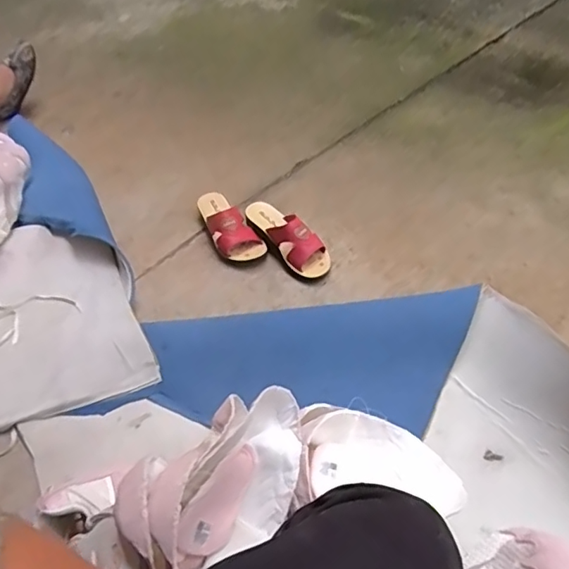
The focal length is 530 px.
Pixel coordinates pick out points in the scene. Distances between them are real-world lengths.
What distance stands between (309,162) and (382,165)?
0.17 metres

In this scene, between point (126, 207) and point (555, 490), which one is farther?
point (126, 207)

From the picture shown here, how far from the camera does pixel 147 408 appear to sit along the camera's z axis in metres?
0.87

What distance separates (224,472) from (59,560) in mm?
336

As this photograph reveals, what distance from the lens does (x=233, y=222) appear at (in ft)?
3.44

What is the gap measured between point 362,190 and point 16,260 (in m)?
0.76

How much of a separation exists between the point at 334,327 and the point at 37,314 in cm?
56.4

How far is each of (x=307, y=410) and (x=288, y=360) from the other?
0.20 metres

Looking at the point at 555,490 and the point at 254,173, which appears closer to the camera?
the point at 555,490

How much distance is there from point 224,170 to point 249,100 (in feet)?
1.09

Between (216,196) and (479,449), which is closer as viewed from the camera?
(479,449)

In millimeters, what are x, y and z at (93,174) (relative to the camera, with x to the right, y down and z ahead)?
(-462, -264, 1268)

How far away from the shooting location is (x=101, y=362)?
898 millimetres

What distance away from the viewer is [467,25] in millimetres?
1659

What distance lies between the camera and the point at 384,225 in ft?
3.67

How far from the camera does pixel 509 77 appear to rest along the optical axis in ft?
4.77

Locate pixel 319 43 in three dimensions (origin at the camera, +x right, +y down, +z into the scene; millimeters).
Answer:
(112, -774, 1685)

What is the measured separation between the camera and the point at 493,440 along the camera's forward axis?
31.35 inches

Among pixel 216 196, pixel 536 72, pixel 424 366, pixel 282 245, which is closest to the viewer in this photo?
pixel 424 366

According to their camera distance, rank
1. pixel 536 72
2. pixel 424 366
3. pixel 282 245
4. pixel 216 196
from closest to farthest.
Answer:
pixel 424 366 < pixel 282 245 < pixel 216 196 < pixel 536 72

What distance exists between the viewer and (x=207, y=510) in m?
0.56

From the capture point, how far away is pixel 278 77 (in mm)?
1549

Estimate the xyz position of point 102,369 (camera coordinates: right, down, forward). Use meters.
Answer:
(-0.310, 0.144, 0.894)
